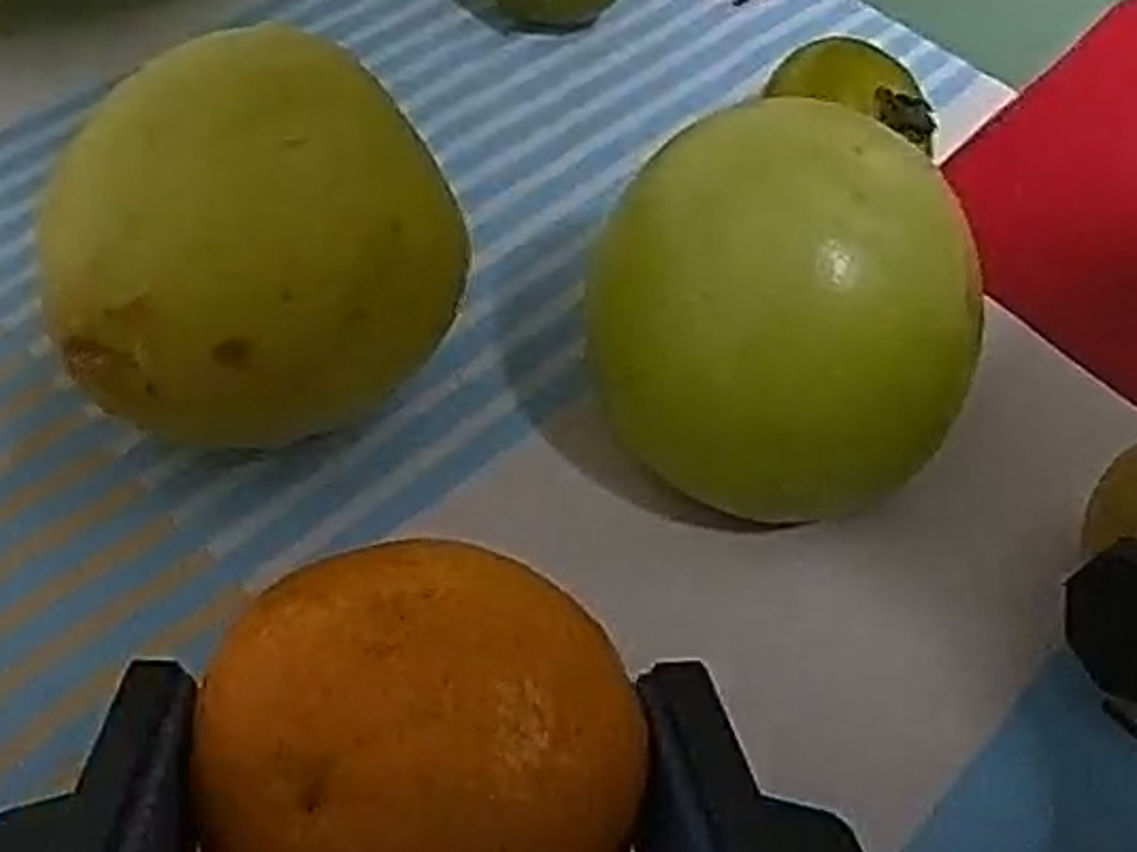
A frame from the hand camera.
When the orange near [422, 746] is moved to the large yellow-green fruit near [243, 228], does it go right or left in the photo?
left
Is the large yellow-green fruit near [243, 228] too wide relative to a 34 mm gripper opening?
yes
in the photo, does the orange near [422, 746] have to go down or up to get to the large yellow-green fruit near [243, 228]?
up
